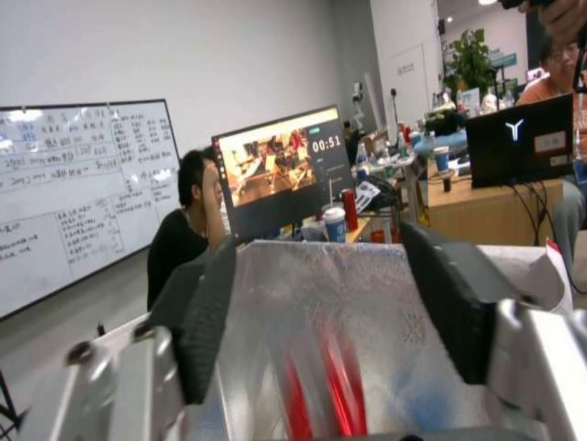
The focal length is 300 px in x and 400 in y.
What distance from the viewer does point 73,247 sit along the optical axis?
200.9cm

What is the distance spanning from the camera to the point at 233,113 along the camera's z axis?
3498 mm

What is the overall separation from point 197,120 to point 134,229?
3.670 ft

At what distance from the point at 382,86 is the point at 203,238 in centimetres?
491.9

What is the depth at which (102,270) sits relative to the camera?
215.2 centimetres

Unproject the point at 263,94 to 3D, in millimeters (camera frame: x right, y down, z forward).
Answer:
(-384, -1283, 3981)

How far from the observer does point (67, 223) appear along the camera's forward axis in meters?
1.985

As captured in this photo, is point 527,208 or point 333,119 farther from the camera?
point 333,119

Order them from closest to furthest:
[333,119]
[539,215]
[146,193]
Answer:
[539,215]
[333,119]
[146,193]

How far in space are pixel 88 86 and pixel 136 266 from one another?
1109 mm

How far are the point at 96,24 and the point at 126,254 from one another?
1364 millimetres

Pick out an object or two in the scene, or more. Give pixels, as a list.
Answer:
- can (330, 367)

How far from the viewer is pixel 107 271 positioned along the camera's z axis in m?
2.334

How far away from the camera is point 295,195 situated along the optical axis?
1369 mm

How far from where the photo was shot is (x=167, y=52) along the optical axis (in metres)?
2.813

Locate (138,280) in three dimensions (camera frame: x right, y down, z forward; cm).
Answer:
(-131.4, 36.6, 254.8)

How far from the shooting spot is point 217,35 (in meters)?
3.368

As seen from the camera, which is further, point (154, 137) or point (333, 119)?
point (154, 137)
